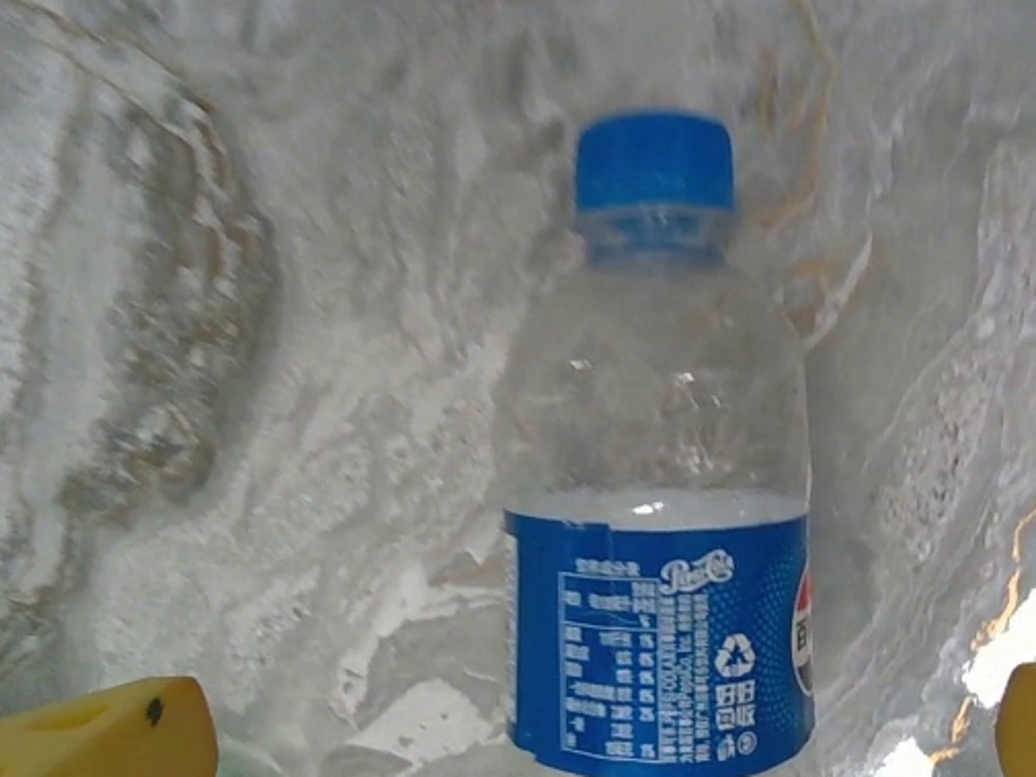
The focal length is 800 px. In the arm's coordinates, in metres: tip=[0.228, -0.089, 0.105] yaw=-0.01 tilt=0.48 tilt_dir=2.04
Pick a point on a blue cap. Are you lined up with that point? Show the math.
Blue cap: at (639, 158)
Going straight down, the gripper lands at: (655, 627)
Offset right in the picture ≈ -0.005 m
Offset up in the picture ≈ 0.078 m
Picture right, in the arm's axes = (cos(yaw), sin(yaw)) = (cos(-0.01), sin(-0.01)) = (1.000, -0.010)
Picture up, in the arm's axes = (-sin(yaw), cos(yaw)) = (0.010, 1.000)
Move = offset right × picture right + offset up × picture up = -0.005 × (1.000, -0.010) + 0.078 × (0.010, 1.000) = (-0.004, 0.078) m
Target = tip + move = (0.228, -0.089) + (-0.004, 0.078) = (0.224, -0.011) m
Length of the move = √((-0.004)² + 0.078²) = 0.078 m
Lined up (within 0.02 m)? 0.078 ≥ 0.02, so no
